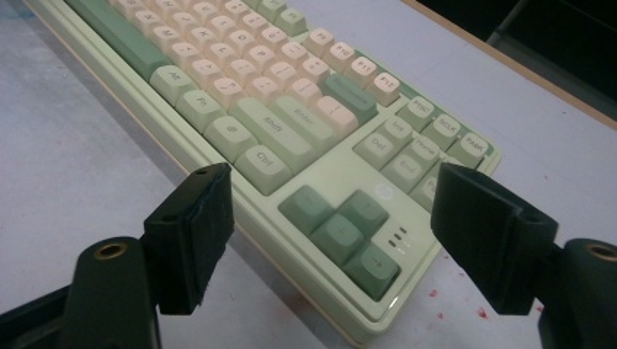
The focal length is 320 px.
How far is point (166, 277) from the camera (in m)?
0.07
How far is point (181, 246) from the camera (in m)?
0.07
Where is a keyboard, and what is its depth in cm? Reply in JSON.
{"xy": [255, 95], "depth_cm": 17.8}
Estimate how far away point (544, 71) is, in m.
1.36
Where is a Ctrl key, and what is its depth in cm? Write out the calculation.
Pixel: (259, 165)
Opposite edges: (245, 151), (279, 185)
Apparent size = √((279 - 245)² + (185 - 151)²) = 48 px
True size ≈ 2.2 cm
Distance = focal length × true size / apparent size = 320 × 2.2 / 48 = 14.7 cm
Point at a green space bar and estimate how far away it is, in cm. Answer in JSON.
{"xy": [131, 45], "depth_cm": 17.4}
